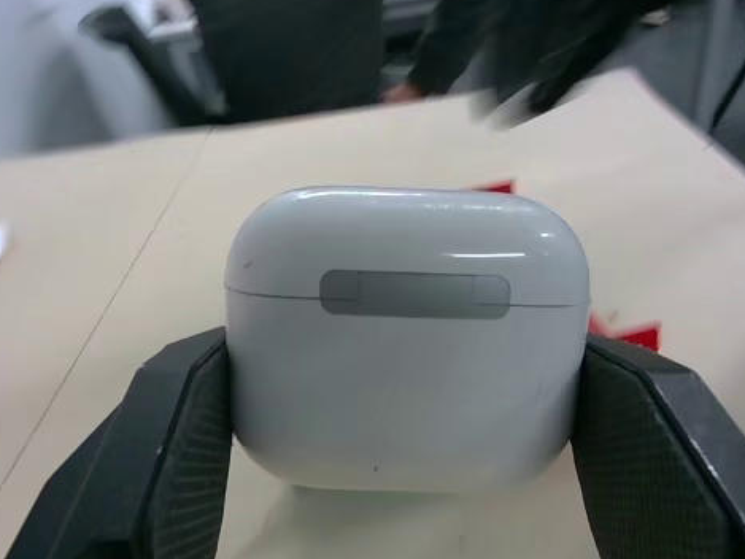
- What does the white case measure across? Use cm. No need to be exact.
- Around 5 centimetres
